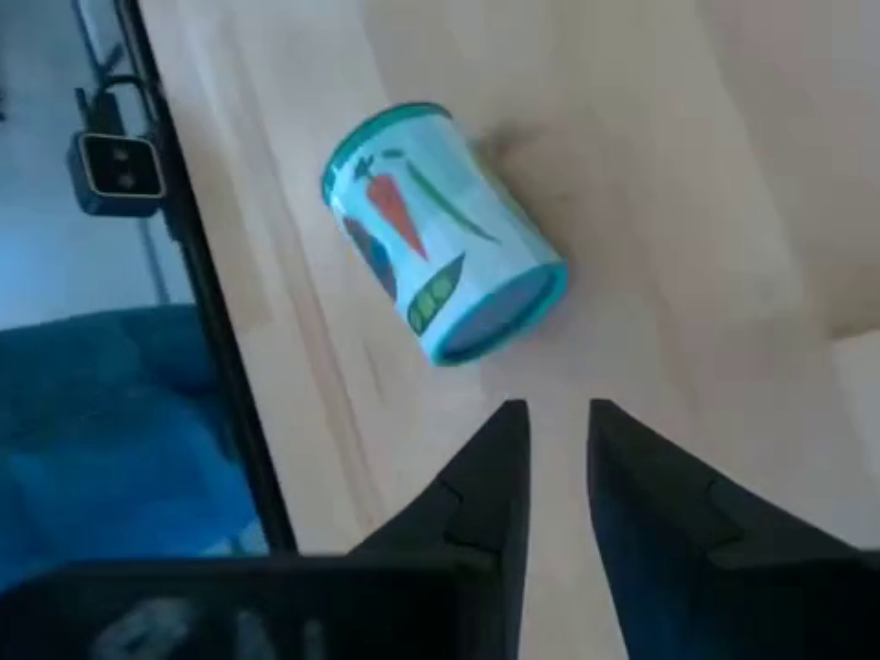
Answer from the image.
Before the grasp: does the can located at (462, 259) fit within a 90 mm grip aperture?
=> yep
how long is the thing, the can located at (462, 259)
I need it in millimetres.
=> 98 mm
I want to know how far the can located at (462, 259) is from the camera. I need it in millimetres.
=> 204 mm
